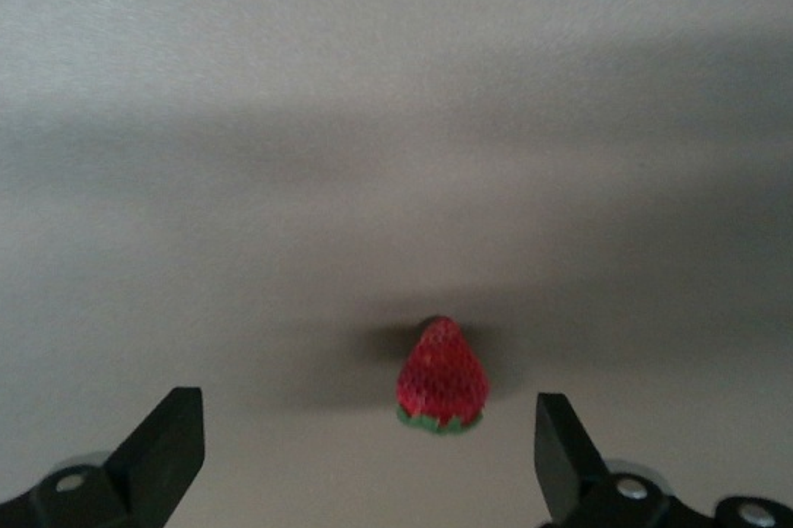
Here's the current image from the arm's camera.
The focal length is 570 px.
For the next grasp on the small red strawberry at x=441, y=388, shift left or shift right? Right.
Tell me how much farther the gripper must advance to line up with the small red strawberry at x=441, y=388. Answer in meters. 0.018 meters.
